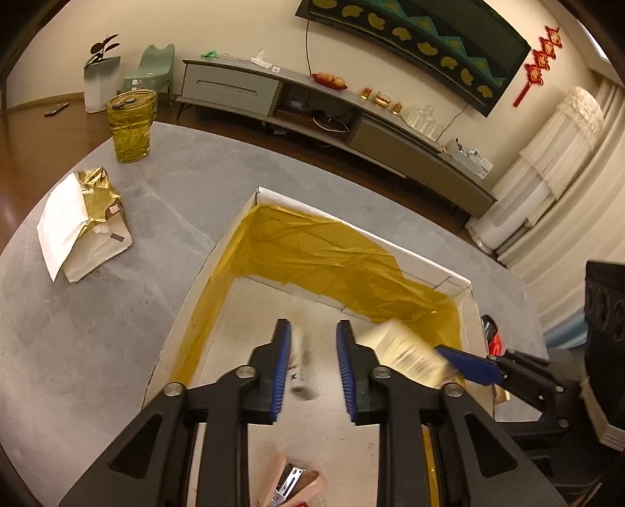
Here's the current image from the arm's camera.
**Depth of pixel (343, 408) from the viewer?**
21.0 cm

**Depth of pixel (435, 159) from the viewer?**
123.7 cm

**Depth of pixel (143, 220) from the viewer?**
24.9 cm

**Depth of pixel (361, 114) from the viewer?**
113.7 cm

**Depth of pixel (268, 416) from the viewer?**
6.6 cm

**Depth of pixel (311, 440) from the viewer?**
18.0 cm

